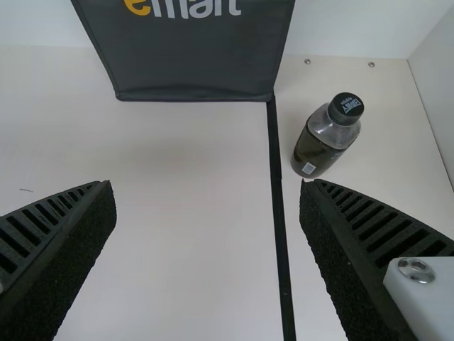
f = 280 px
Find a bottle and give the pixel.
[319, 146]
